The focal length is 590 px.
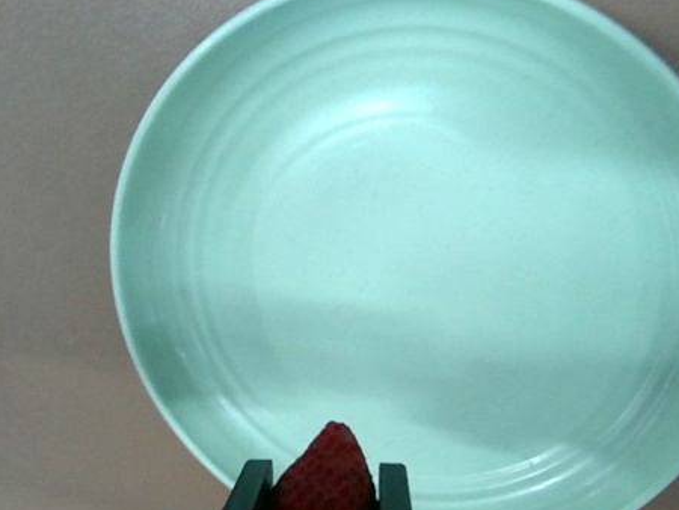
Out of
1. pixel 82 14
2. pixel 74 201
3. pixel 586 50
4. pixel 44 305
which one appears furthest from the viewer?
pixel 44 305

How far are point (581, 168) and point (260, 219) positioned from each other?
0.344 ft

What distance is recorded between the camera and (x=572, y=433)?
0.632 ft

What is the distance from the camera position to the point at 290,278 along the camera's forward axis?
0.209 m

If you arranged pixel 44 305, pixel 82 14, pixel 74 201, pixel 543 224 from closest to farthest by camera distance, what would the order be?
pixel 543 224
pixel 82 14
pixel 74 201
pixel 44 305

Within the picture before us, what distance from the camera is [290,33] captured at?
0.562ft

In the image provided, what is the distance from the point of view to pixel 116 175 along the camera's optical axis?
0.730ft

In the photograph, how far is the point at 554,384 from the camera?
0.192 meters

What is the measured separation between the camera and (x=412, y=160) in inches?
7.25

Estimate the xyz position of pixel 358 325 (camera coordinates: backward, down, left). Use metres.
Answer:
(-0.207, 0.025, -0.007)

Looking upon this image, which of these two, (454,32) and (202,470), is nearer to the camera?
(454,32)

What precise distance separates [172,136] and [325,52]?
55 mm

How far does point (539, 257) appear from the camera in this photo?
0.596 ft

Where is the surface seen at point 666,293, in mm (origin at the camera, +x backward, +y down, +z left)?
(-168, 11, -96)

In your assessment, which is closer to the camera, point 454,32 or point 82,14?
point 454,32

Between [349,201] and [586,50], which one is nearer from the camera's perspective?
[586,50]

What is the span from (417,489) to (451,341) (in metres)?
0.063

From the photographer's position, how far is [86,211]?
231mm

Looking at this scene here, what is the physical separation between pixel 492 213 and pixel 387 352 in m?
0.062

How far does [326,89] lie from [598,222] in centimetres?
9.1

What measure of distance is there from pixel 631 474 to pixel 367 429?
92mm

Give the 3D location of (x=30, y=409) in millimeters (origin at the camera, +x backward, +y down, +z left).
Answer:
(-276, 73, 146)

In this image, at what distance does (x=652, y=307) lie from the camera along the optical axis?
171mm
